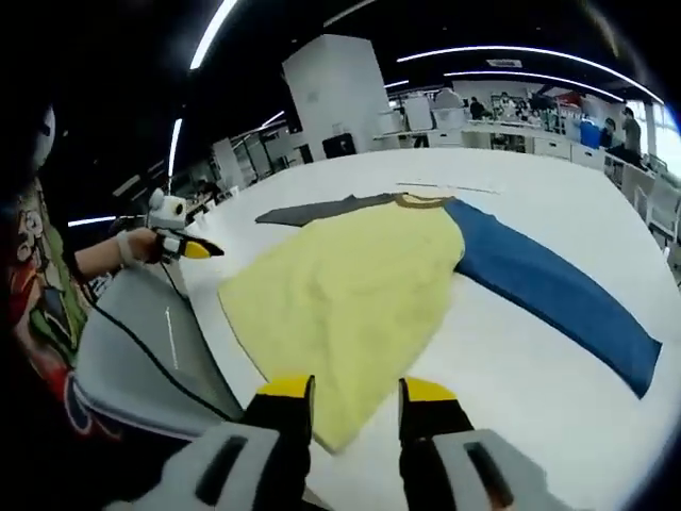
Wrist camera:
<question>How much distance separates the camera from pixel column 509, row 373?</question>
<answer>0.13m</answer>
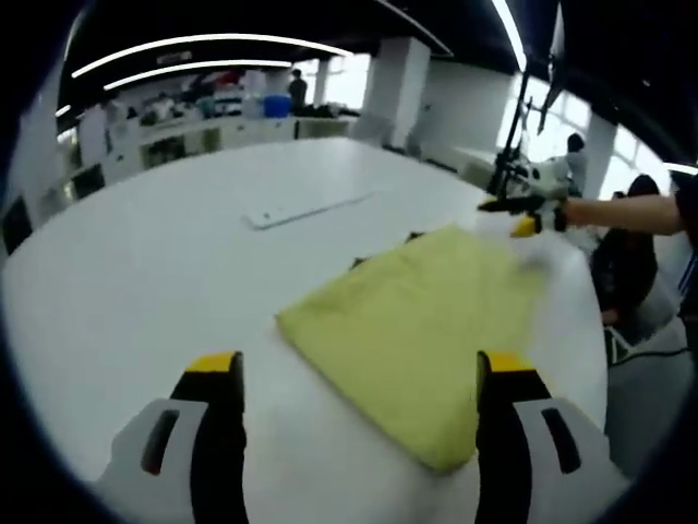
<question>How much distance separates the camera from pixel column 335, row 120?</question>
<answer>2.37m</answer>
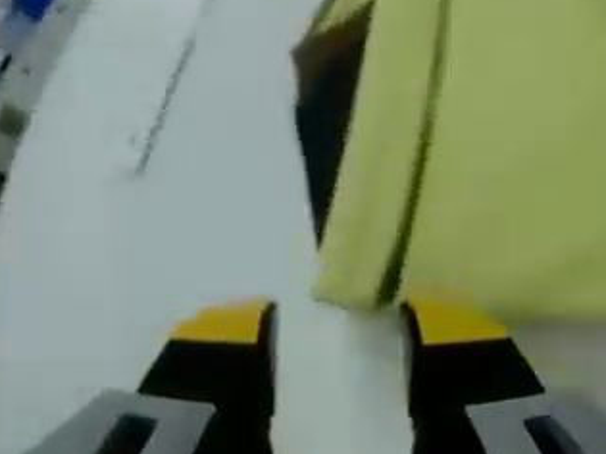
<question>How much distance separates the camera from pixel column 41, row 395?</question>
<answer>0.32m</answer>
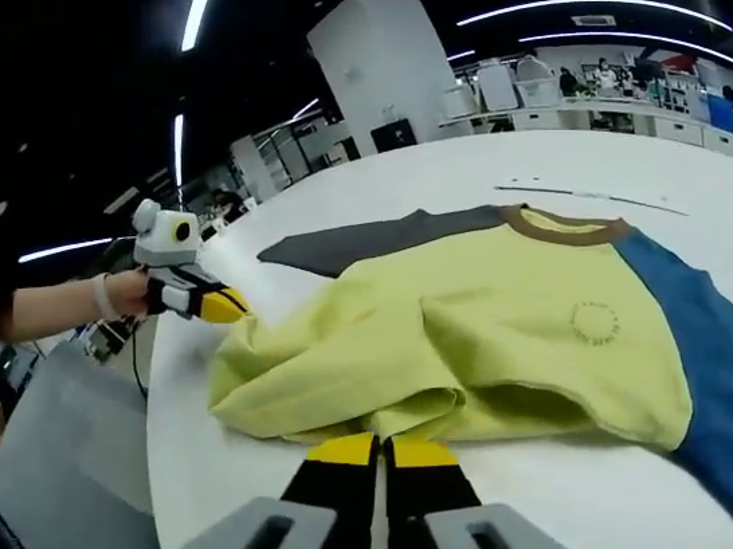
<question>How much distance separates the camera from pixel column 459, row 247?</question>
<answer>0.26m</answer>
